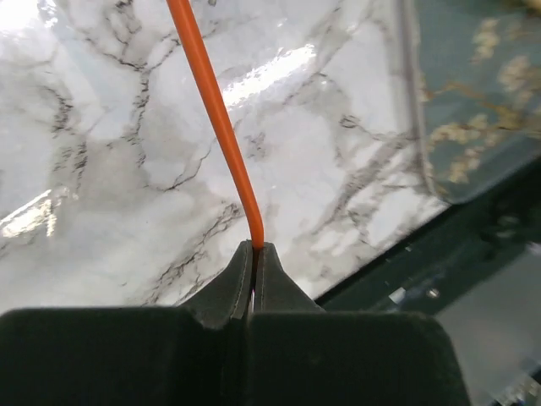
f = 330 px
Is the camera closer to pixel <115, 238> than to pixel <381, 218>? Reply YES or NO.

YES.

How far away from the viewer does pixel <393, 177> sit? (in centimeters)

24.1

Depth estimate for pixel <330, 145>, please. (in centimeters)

20.7

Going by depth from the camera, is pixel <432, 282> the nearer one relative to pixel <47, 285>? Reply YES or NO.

NO.

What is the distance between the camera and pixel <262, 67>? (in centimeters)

16.8

